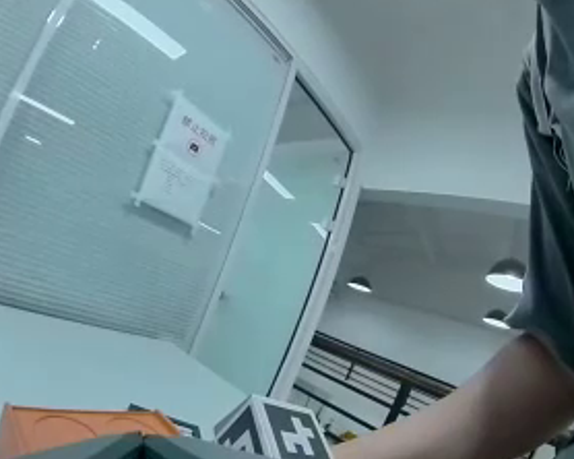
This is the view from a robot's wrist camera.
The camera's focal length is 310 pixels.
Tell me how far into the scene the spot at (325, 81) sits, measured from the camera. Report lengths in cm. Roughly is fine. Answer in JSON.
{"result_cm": 202}
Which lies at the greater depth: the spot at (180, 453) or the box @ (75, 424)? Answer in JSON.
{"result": "box @ (75, 424)"}
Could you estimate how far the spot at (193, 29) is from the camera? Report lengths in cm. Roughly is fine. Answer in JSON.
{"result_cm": 120}
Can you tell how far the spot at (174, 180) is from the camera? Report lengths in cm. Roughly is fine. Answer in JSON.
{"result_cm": 118}
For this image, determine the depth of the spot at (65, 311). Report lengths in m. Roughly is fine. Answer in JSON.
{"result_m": 0.85}
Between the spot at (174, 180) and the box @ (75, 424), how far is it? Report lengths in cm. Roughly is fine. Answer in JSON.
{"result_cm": 103}
